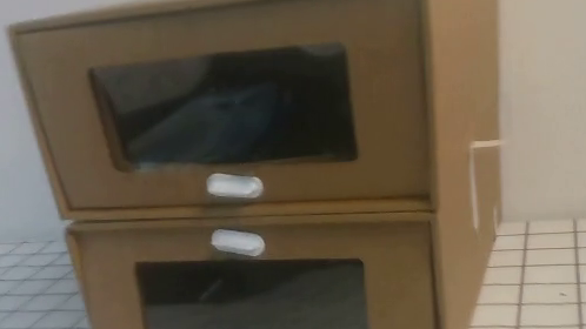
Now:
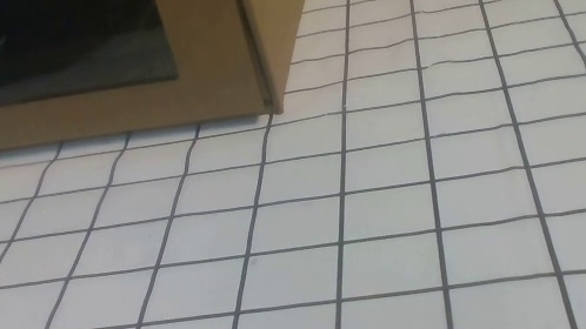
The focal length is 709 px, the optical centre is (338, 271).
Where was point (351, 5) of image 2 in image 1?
[522, 305]
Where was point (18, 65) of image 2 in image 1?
[239, 324]
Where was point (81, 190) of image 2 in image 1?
out of view
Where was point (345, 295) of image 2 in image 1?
out of view
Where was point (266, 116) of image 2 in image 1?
out of view
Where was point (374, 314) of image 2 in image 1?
out of view
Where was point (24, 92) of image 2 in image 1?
out of view
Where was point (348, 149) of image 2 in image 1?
out of view
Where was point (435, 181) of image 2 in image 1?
out of view
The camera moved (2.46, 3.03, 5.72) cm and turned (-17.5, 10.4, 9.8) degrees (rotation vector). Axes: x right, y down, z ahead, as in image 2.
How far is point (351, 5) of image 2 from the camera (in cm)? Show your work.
Same point in image 1: (522, 305)
Lens distortion: small
Corrected for the turn = (522, 305) rotated by (17.5, -10.4, -9.8) degrees = (378, 65)
Shift in y = 65 - 5 = 60 px
Pixels from centre = 65 - 271 = -206 px
Depth = (focal length · move down - pixels from centre · move ahead) / shift = (709 · 3.03 - (-206) · 5.72) / 60 = (2148.27 - (-1178.32)) / 60 = 3326.59 / 60 = 55.4 cm
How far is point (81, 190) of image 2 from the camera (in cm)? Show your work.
Same point in image 1: out of view, so can't triangulate
Depth by eye ≈ 44.3 cm
